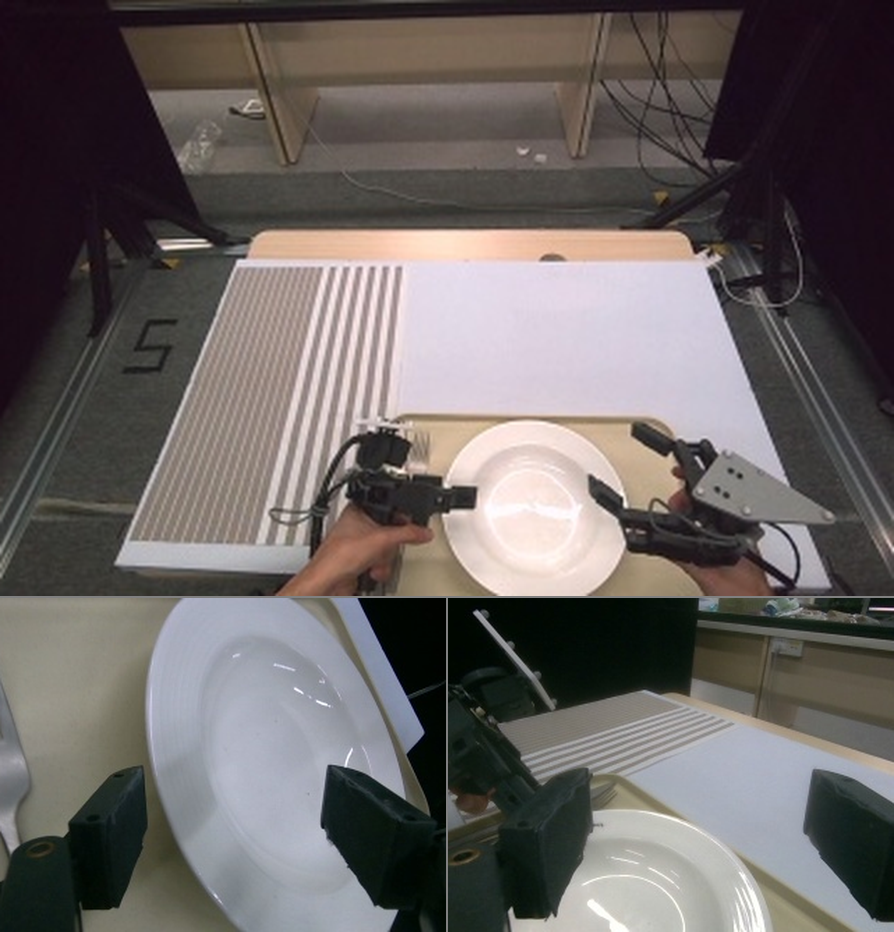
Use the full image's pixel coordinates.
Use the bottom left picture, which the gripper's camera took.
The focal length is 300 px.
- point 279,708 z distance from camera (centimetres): 20.7
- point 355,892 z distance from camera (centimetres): 17.0
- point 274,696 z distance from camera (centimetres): 20.7
